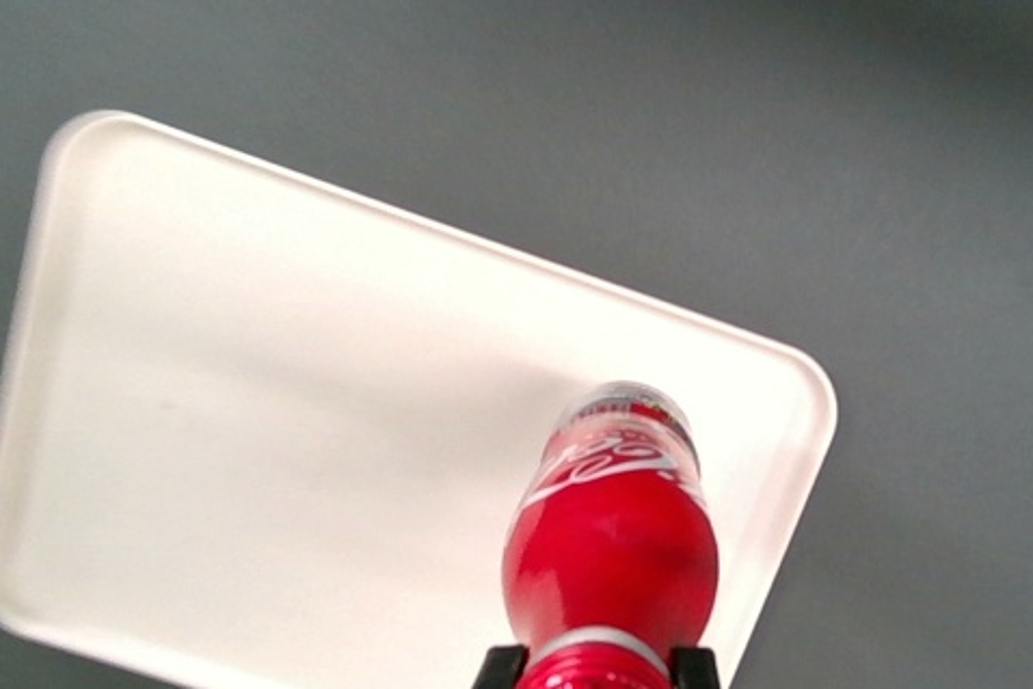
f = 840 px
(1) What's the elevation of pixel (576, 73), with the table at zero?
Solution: Around 0.0 inches.
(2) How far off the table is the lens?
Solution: Around 15.2 inches.
